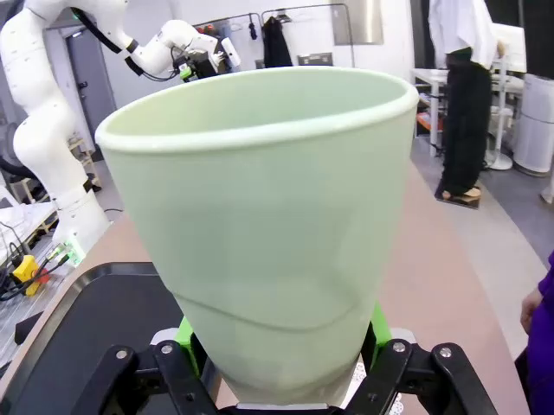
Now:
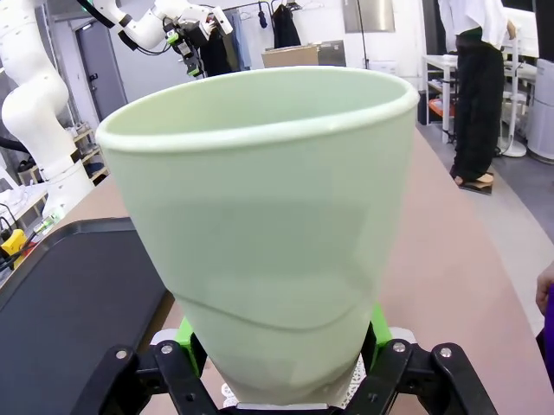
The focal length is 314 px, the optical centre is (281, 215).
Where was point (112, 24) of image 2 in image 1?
[119, 50]
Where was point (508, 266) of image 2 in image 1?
[494, 278]
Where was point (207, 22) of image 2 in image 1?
[215, 53]
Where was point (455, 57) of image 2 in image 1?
[444, 72]
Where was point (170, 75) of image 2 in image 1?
[161, 85]
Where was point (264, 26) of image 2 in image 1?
[254, 37]
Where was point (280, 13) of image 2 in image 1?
[270, 25]
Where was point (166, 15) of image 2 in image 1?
[174, 43]
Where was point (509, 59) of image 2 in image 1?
[496, 73]
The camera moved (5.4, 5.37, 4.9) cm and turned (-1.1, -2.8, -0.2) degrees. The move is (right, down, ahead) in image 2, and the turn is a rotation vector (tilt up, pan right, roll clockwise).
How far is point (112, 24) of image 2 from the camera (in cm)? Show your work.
In image 1: (119, 50)
Lens distortion: too large to triangulate
Depth by eye ≈ 64.0 cm
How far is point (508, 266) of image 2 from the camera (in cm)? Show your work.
In image 1: (494, 278)
Lens distortion: too large to triangulate
Depth by eye ≈ 123.1 cm
